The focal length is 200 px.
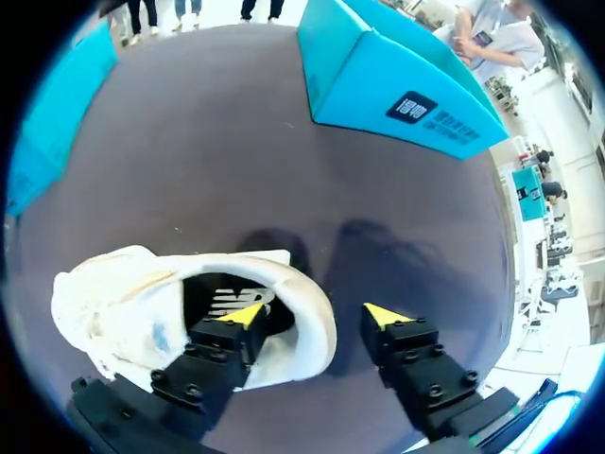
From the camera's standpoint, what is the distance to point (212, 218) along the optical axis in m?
0.173

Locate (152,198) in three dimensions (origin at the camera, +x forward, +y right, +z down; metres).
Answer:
(0.153, -0.169, -0.036)

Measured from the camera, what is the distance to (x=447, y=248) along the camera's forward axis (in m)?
0.270

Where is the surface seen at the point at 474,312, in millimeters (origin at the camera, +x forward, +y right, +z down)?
(285, 323, 163)

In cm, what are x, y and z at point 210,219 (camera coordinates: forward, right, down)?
(17.2, -10.1, -1.2)

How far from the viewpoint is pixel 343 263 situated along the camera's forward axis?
0.209 meters

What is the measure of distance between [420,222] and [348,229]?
0.119 metres

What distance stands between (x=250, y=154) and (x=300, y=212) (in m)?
0.083

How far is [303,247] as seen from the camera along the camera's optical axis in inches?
7.80

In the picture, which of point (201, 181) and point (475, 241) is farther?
point (475, 241)

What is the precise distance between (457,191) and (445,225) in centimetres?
9.3

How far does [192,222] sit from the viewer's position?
166 mm

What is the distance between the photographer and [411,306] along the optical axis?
231 millimetres

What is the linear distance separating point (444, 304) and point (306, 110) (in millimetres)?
351

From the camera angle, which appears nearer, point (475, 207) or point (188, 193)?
point (188, 193)

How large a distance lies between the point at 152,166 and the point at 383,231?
28.1 centimetres

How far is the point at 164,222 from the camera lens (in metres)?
0.156

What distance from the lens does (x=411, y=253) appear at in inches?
9.52

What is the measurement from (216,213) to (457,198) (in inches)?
15.14

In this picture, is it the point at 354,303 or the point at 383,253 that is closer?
the point at 354,303

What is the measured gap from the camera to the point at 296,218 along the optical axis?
7.87 inches
